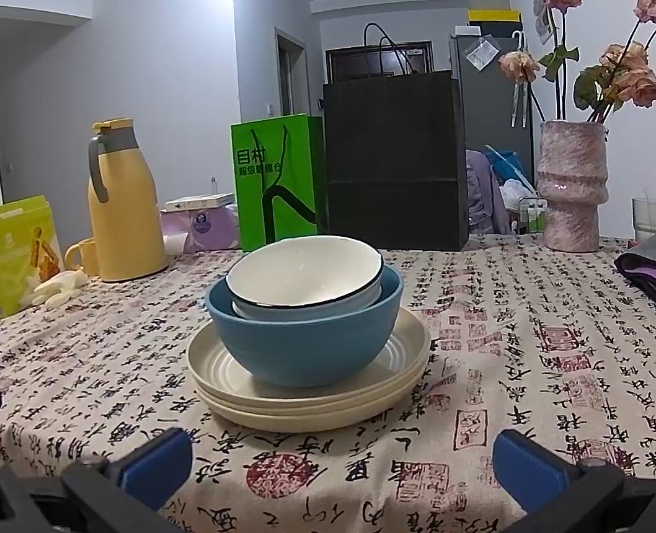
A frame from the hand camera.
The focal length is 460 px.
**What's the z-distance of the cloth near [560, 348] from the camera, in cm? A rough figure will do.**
The camera is 40 cm from the cloth near [560, 348].

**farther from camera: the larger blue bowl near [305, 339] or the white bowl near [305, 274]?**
the white bowl

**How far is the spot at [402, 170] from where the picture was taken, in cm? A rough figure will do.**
Depth: 82 cm.

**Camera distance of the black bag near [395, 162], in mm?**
Its depth is about 826 mm.

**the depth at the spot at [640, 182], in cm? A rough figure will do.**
Its depth is about 113 cm.

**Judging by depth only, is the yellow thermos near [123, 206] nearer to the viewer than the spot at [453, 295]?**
no

